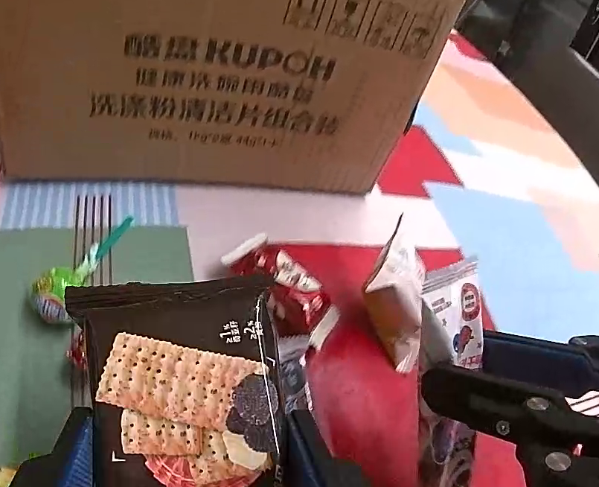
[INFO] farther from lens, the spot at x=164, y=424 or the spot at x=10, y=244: spot at x=10, y=244
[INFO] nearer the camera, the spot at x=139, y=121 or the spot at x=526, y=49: spot at x=139, y=121
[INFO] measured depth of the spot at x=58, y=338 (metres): 0.180
